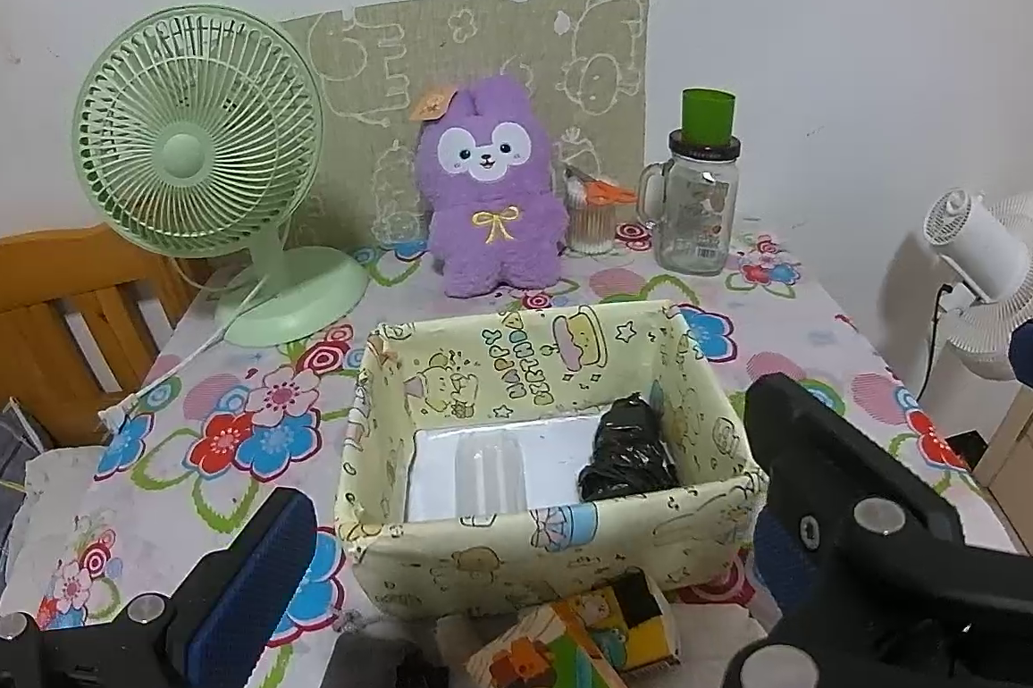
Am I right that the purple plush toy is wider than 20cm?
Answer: no
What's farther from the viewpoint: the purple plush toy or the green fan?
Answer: purple plush toy
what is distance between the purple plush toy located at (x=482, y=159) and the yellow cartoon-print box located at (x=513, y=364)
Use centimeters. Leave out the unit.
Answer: 24.6
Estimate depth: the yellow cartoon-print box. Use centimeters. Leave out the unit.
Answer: 35.7
